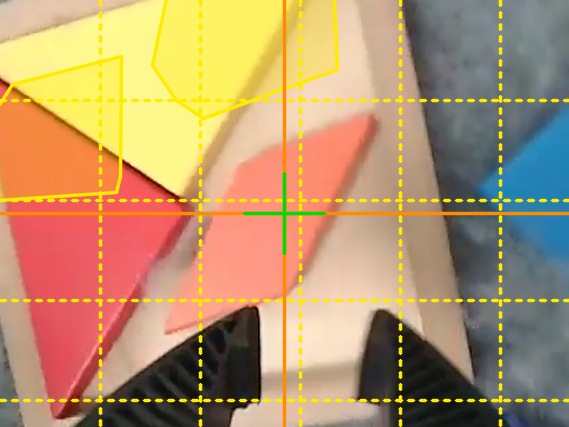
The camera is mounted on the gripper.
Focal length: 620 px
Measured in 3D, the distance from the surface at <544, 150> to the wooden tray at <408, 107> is 1.3 inches.
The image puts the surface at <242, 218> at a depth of 6.3 inches.
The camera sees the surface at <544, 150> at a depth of 5.5 inches.
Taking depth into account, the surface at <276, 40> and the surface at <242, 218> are 1.8 inches apart.
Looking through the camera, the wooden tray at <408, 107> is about 5.9 inches away.
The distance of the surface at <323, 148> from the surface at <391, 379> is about 2.7 inches.
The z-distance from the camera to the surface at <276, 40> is 6.0 inches.
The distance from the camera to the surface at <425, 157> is 6.0 inches.
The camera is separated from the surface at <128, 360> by 6.9 inches.
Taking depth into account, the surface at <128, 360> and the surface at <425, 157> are 3.9 inches apart.
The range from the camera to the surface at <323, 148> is 6.1 inches.
